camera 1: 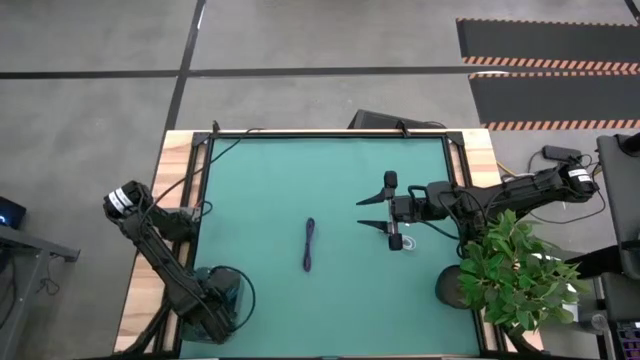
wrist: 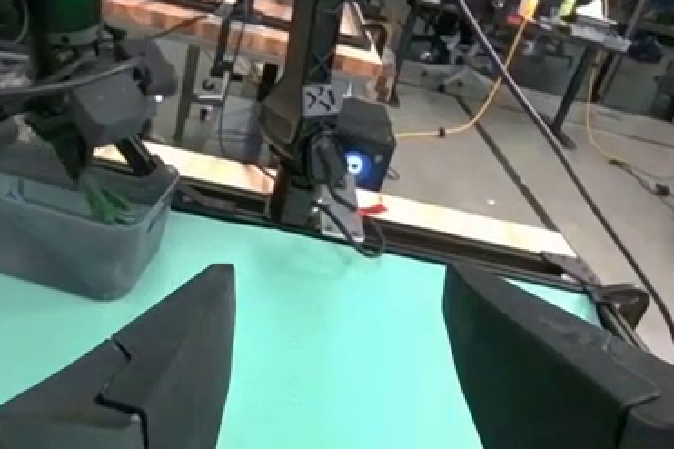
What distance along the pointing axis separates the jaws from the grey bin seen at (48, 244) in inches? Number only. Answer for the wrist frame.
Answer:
13.0
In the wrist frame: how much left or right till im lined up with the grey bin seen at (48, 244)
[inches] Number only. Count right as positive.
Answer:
-8.3
